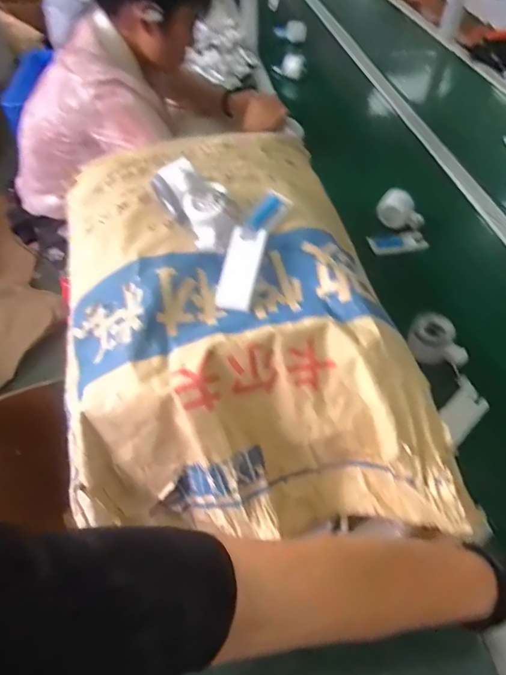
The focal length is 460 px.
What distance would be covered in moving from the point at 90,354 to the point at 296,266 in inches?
10.31

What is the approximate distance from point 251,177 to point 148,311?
0.274 meters

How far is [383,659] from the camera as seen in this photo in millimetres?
447

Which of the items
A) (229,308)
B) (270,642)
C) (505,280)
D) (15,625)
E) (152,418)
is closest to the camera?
(15,625)

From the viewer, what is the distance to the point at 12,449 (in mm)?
1143

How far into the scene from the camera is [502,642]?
0.458m

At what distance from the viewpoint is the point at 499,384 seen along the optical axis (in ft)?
2.955

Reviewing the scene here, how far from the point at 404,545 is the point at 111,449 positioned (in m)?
0.292

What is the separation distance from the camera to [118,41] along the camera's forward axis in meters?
1.078

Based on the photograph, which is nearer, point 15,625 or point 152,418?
point 15,625

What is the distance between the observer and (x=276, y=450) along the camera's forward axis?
0.482 m

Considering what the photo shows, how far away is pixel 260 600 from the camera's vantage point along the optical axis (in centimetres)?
29.1

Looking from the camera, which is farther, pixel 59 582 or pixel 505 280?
pixel 505 280

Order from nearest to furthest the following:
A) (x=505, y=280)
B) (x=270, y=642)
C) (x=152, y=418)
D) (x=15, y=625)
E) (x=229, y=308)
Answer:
(x=15, y=625) < (x=270, y=642) < (x=152, y=418) < (x=229, y=308) < (x=505, y=280)

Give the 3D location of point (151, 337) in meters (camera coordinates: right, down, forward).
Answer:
(-0.108, 0.000, 0.489)

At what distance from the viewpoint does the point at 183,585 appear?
10.05 inches

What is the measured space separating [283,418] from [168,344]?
5.66 inches

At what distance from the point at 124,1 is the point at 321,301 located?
716 millimetres

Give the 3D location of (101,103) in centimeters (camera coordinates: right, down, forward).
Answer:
(-30.3, -46.7, 92.0)

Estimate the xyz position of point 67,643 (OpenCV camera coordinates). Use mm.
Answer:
(-97, 160, 241)

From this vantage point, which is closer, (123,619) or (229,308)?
(123,619)

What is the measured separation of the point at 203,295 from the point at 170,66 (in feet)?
2.526

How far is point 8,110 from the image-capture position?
1989mm
